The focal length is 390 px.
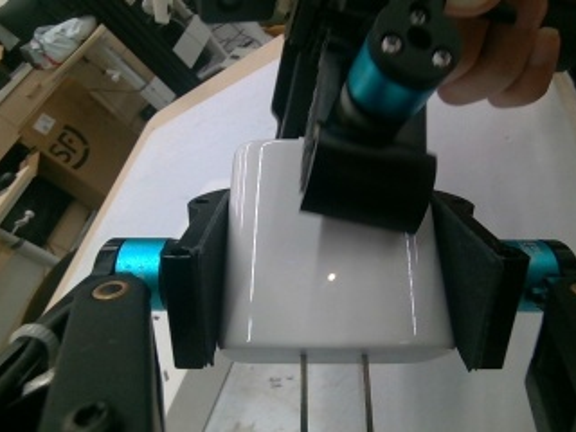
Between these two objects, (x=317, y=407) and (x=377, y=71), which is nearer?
(x=377, y=71)

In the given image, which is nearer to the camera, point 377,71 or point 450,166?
point 377,71

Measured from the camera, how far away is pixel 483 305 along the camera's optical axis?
0.074 metres

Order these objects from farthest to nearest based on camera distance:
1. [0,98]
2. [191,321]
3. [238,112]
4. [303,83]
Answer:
[0,98] > [238,112] > [303,83] > [191,321]

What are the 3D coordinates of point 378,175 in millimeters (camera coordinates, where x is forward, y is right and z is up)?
(81, 19, 8)

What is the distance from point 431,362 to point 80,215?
9.305 ft

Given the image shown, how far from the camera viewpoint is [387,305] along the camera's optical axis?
0.085 metres

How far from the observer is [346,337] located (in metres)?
0.083

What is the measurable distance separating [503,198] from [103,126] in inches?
107.48

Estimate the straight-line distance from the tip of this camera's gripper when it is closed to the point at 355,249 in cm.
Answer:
2.4

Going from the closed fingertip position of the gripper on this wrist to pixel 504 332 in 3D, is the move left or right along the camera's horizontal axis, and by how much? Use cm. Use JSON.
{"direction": "right", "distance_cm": 3.1}

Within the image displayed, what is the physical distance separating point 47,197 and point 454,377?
2.808 metres

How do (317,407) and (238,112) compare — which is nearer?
(317,407)

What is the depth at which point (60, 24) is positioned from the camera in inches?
92.38

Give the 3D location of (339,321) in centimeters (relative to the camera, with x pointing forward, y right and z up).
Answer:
(8.5, 1.1, -2.3)

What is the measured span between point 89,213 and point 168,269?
290.7cm

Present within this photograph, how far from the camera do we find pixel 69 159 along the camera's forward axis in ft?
7.660

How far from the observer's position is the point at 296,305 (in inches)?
3.40

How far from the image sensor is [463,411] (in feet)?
0.506

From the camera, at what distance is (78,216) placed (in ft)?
8.530

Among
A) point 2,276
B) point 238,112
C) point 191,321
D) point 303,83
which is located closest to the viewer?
point 191,321

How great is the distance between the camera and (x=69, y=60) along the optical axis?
228.0cm

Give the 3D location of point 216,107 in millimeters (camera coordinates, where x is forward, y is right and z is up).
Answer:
(510, -93, 142)

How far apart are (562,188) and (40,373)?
211mm

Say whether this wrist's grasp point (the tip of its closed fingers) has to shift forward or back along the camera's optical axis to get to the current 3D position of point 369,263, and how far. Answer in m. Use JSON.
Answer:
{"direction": "back", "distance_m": 0.025}

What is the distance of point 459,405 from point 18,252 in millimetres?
1968

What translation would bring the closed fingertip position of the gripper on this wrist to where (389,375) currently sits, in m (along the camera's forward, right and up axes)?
(0.067, 0.036, -0.066)
